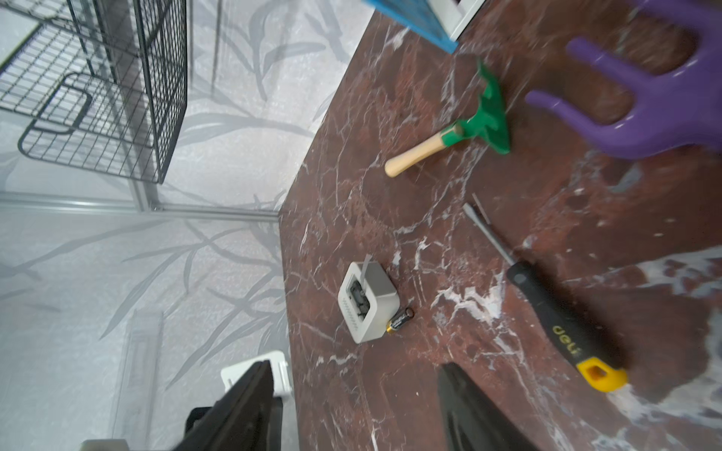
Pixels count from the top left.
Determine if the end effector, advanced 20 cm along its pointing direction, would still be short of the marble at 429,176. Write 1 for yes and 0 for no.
1
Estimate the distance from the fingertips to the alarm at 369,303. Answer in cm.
27.0 cm in a straight line.
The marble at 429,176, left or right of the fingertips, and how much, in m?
Maybe 0.090 m to the right.
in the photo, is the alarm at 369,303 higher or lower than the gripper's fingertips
The alarm at 369,303 is higher in the photo.
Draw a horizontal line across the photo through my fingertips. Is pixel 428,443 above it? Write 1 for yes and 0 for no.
0.
